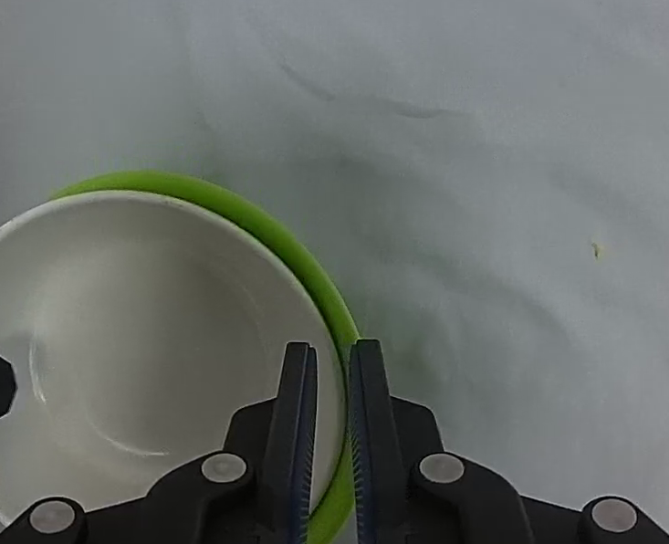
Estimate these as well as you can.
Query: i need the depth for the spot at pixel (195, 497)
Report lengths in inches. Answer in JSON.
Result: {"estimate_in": 3}
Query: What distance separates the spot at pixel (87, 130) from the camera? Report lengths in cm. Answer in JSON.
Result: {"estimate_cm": 22}
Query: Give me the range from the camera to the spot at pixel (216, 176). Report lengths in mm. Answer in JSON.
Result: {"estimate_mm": 205}
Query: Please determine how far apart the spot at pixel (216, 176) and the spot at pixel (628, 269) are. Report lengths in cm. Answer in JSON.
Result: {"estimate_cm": 15}
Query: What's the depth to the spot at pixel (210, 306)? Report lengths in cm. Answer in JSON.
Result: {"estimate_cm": 16}
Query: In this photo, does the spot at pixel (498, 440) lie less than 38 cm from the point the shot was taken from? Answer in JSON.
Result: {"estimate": true}
